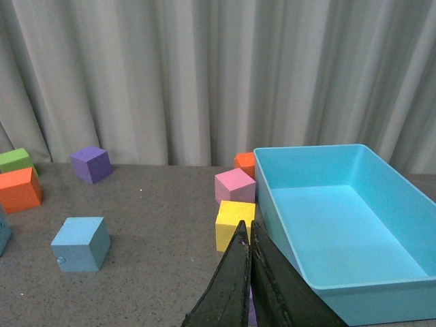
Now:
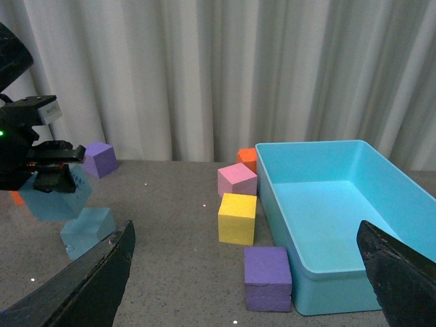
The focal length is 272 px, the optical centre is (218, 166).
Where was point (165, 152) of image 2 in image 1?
[161, 156]
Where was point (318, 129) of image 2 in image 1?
[317, 132]
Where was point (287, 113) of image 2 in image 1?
[286, 116]
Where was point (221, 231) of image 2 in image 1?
[219, 241]
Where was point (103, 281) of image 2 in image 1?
on the gripper
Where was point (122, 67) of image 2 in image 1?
[116, 70]
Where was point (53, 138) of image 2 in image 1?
[45, 142]
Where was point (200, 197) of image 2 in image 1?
[197, 204]
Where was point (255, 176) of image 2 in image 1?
[253, 182]
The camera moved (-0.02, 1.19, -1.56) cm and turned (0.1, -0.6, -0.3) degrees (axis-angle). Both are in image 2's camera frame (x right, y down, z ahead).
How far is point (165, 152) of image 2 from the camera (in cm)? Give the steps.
In image 1: (161, 156)
Lens distortion: small
Corrected for the turn = (161, 156) rotated by (-0.1, 0.6, 0.3) degrees = (164, 156)
Disparity in y = 156 - 152 = 4 px, too small to triangulate
Depth ~ 70.9 cm
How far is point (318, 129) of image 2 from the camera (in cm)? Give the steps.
In image 1: (317, 132)
Lens distortion: small
Corrected for the turn = (317, 132) rotated by (-0.1, 0.6, 0.3) degrees = (320, 133)
Disparity in y = 133 - 129 = 4 px, too small to triangulate
Depth ~ 70.8 cm
